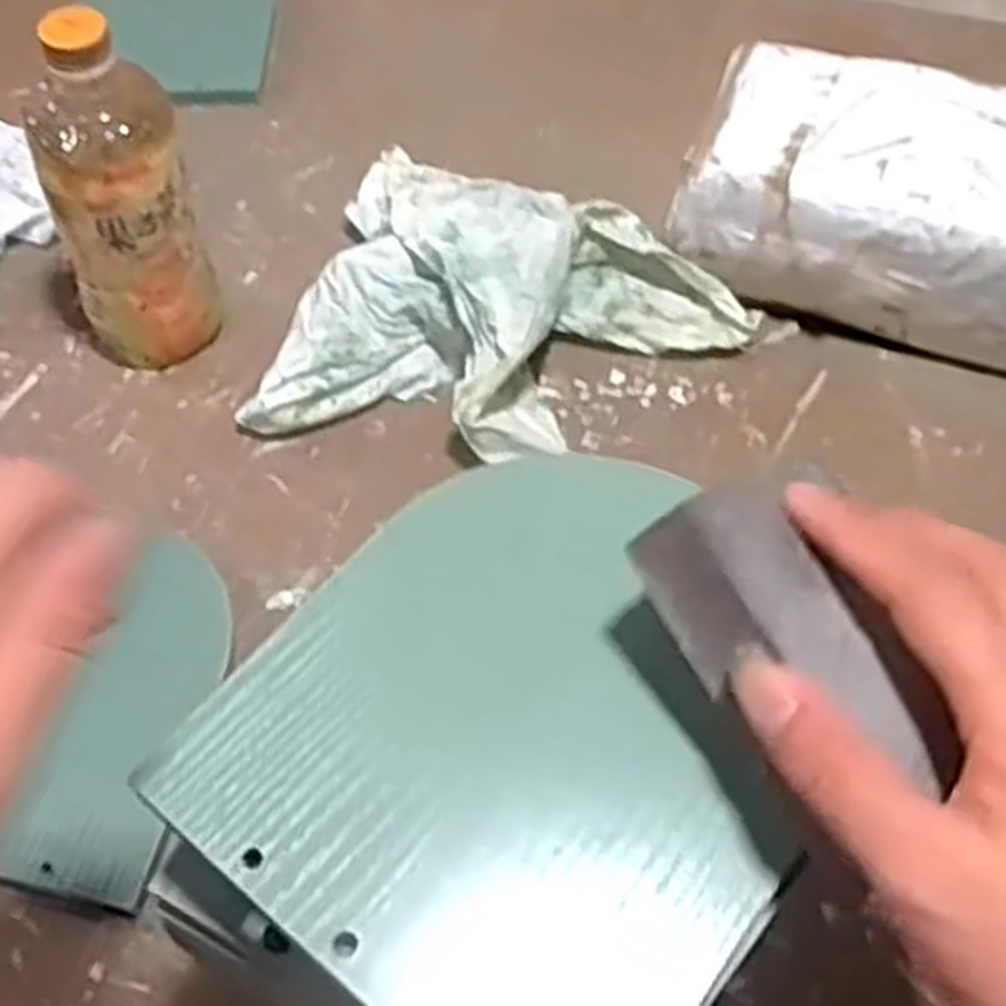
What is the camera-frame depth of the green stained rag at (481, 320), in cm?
61.9
